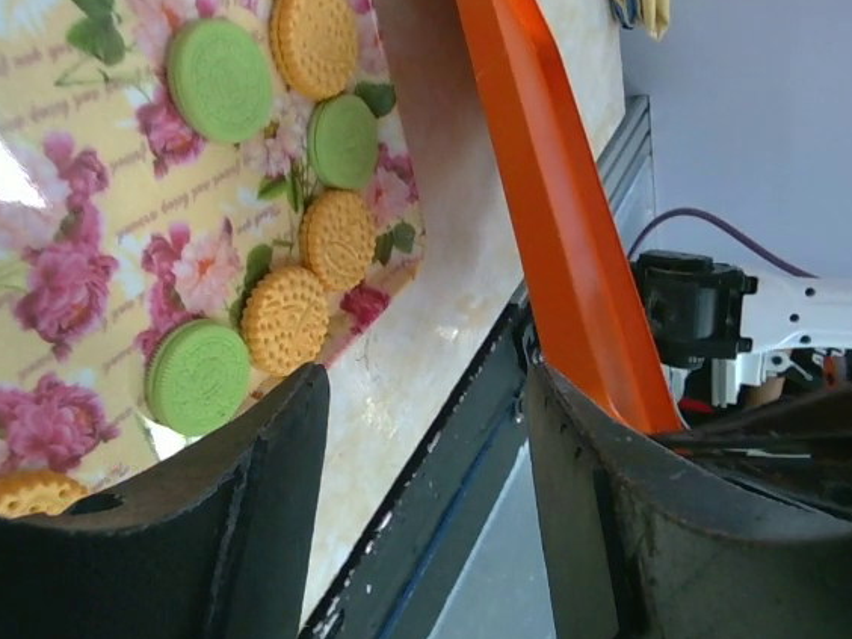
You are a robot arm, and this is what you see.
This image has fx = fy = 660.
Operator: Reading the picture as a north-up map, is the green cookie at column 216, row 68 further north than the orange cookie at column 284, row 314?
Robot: yes
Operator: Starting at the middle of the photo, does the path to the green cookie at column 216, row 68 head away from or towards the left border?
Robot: towards
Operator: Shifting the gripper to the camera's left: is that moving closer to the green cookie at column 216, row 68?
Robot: yes
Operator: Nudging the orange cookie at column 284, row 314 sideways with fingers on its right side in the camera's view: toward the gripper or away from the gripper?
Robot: away from the gripper
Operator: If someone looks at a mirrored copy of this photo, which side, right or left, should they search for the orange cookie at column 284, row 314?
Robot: right
